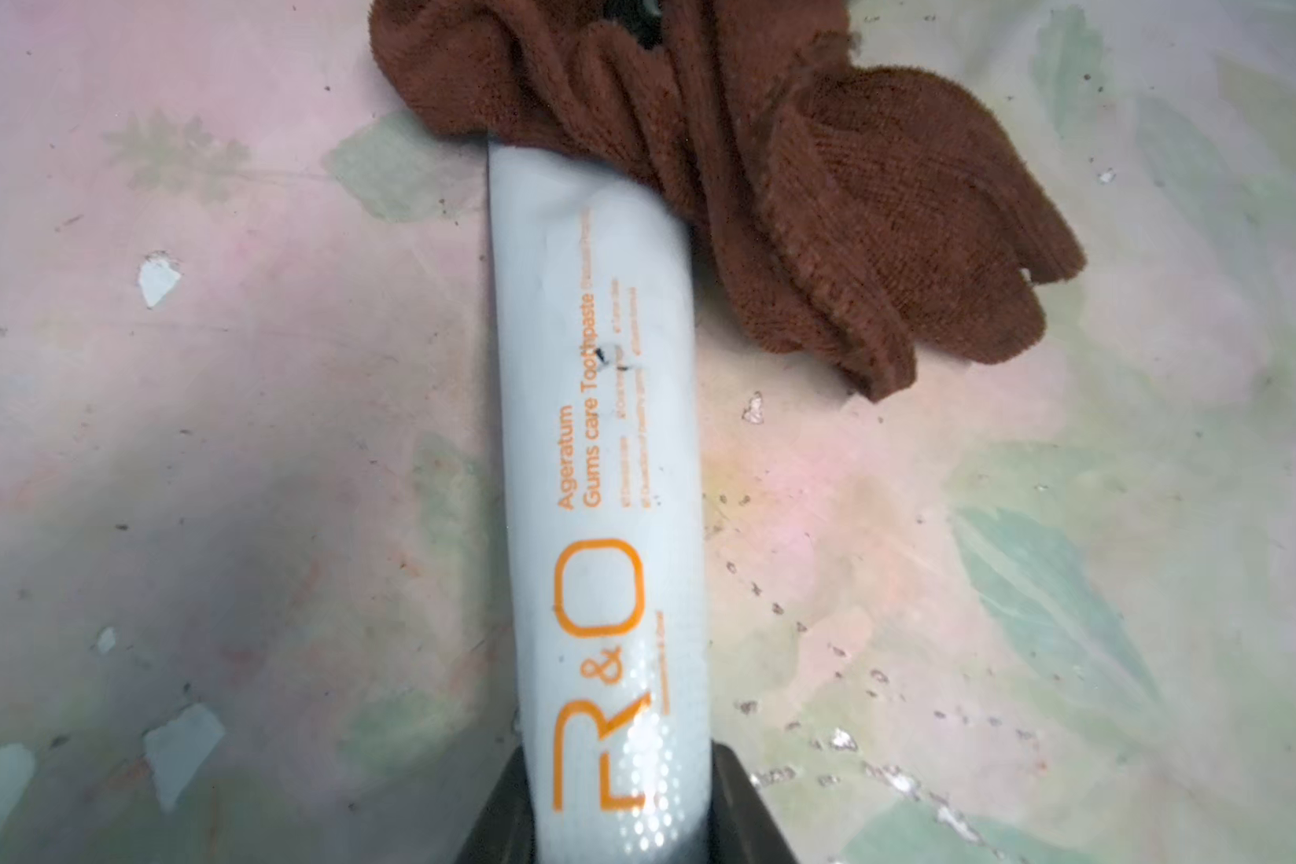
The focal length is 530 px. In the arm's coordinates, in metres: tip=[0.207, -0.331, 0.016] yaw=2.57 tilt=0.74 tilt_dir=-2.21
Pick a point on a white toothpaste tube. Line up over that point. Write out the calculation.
White toothpaste tube: at (602, 454)
Spot straight below the gripper: (625, 739)
Offset right in the image ≈ -0.005 m
Offset up in the image ≈ 0.044 m
Image right, in the arm's axes = (cos(yaw), sin(yaw)) = (cos(2.57), sin(2.57)) = (-0.841, 0.541)
Image up, in the arm's axes = (-sin(yaw), cos(yaw)) = (-0.541, -0.841)
Move = offset right * image right + offset up * image up = -0.005 * (-0.841, 0.541) + 0.044 * (-0.541, -0.841) = (-0.020, -0.040) m
Target = tip + move = (0.207, -0.331) + (-0.020, -0.040) = (0.187, -0.371) m
Distance to move = sqrt((-0.020)^2 + (-0.040)^2) = 0.045 m
Lined up to begin with (within 0.02 m)? 0.045 >= 0.02, so no
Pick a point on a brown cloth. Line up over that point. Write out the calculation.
Brown cloth: at (822, 192)
Spot straight below the gripper: (625, 739)
Offset right in the image ≈ 0.034 m
Offset up in the image ≈ 0.089 m
Image right, in the arm's axes = (cos(yaw), sin(yaw)) = (cos(2.57), sin(2.57)) = (-0.841, 0.541)
Image up, in the arm's axes = (-sin(yaw), cos(yaw)) = (-0.541, -0.841)
Move = offset right * image right + offset up * image up = 0.034 * (-0.841, 0.541) + 0.089 * (-0.541, -0.841) = (-0.077, -0.056) m
Target = tip + move = (0.207, -0.331) + (-0.077, -0.056) = (0.130, -0.387) m
Distance to move = sqrt((-0.077)^2 + (-0.056)^2) = 0.095 m
Lined up to begin with (within 0.02 m)? 0.095 >= 0.02, so no
